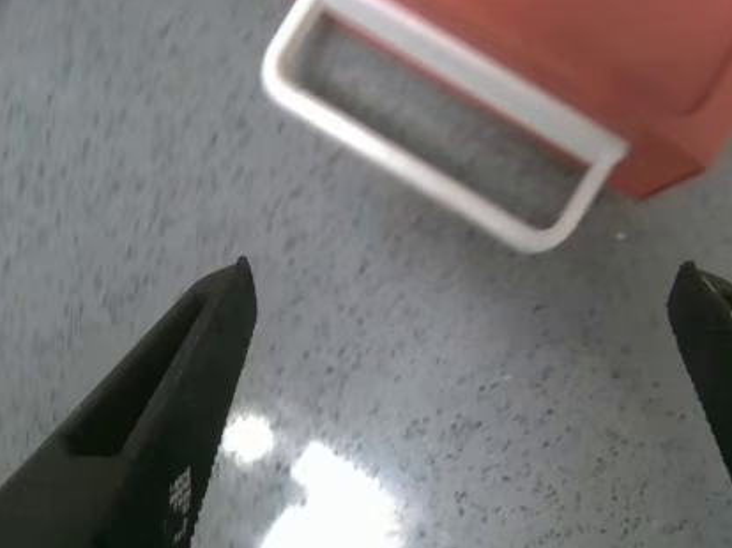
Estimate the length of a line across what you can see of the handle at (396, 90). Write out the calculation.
True size ≈ 14.9 cm
Edge pixels: (283, 21), (588, 207)
Size in pixels = √((588 − 283)² + (207 − 21)²) = 357 px
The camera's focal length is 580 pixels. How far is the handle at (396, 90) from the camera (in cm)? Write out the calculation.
Depth = focal length × true size ÷ size in pixels = 580 × 14.9 ÷ 357 = 24.2 cm
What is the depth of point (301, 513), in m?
0.281
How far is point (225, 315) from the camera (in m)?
0.111
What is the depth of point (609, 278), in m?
0.280
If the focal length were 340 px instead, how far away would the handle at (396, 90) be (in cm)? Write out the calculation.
Depth = focal length × true size ÷ size in pixels = 340 × 14.9 ÷ 357 = 14.2 cm
